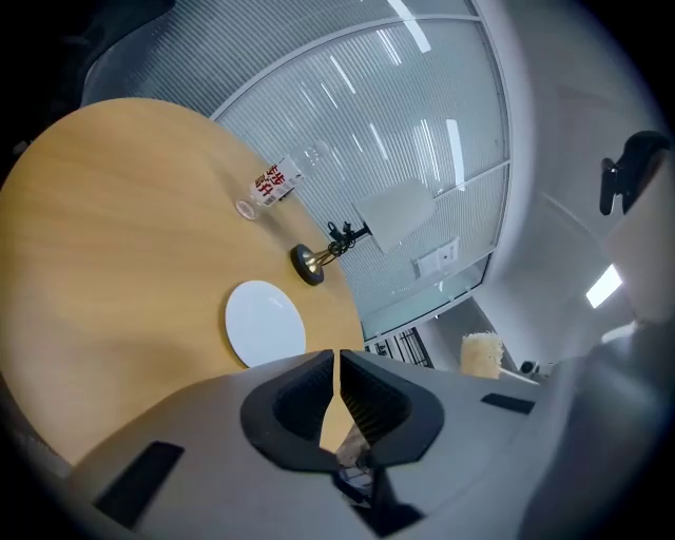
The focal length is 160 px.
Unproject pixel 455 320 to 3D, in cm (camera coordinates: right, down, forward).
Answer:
(244.8, 102.2, 280.3)

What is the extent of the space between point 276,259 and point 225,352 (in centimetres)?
23.9

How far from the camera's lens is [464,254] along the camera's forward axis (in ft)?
4.701

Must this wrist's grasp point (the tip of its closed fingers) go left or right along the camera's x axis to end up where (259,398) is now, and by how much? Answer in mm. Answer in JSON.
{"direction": "left", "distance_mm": 37}

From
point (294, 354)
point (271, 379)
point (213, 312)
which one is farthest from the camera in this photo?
point (294, 354)

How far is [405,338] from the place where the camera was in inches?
98.46

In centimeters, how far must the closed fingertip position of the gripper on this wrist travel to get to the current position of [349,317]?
48.7

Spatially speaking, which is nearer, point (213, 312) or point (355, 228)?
point (213, 312)

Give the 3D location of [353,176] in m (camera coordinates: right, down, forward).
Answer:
(0.093, -0.536, 0.823)

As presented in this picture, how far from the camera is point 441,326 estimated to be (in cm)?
291.0

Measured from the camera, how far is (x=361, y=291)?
155.6 centimetres

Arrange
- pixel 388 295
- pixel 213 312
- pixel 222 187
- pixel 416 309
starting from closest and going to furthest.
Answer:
pixel 213 312
pixel 222 187
pixel 388 295
pixel 416 309

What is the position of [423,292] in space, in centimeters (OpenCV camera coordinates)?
(103.7, 26.1, 177.8)

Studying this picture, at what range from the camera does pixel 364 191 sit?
0.889m

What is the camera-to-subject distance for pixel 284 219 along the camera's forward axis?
0.509 metres

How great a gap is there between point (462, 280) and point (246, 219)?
2.445 meters

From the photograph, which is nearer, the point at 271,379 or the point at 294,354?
the point at 271,379

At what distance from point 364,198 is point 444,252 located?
1383 mm

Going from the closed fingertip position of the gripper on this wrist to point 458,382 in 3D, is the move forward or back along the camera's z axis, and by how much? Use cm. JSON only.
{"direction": "back", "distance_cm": 6.1}

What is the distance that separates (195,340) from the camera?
12.8 cm

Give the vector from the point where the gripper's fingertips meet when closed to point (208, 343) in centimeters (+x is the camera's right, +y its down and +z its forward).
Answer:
(-15.1, 2.7, 2.9)

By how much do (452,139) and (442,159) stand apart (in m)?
0.157

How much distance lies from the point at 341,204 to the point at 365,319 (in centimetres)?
151.9

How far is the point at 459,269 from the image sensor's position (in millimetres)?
1573

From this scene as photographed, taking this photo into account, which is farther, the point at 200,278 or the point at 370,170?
the point at 370,170

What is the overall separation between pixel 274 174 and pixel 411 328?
2.903m

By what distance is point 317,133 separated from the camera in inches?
25.41
